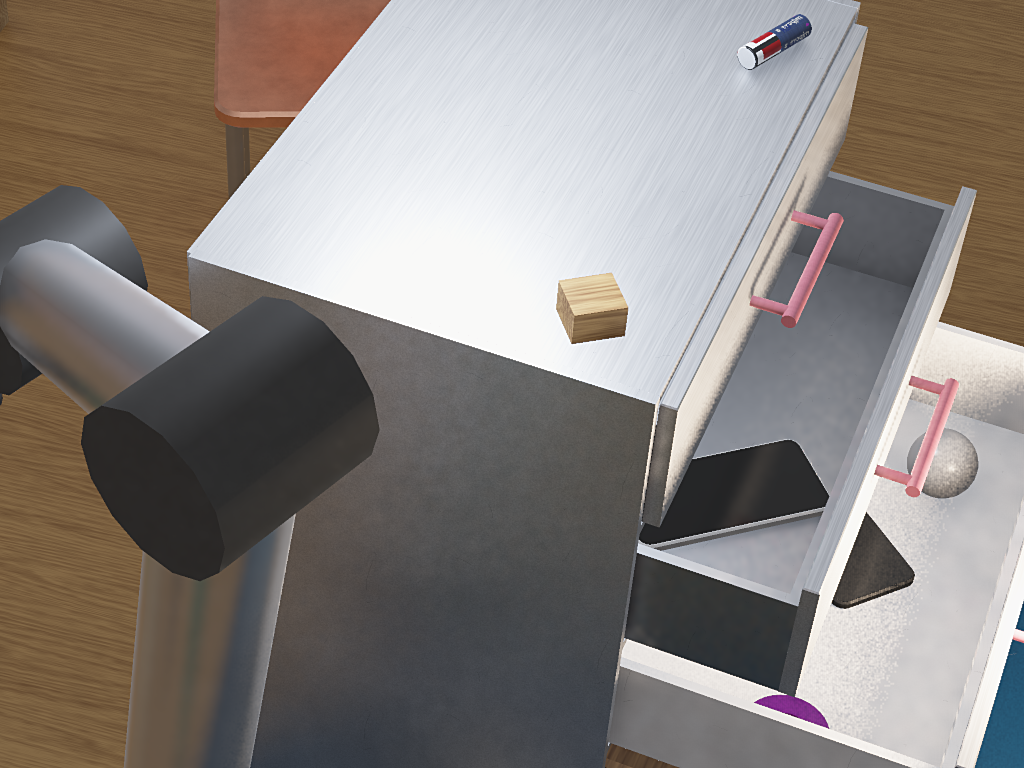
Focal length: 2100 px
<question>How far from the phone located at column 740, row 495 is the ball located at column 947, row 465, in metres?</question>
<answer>The distance is about 0.24 m.</answer>
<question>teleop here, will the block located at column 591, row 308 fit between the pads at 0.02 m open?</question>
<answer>no</answer>
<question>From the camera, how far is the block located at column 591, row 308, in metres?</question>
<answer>Around 1.31 m.</answer>
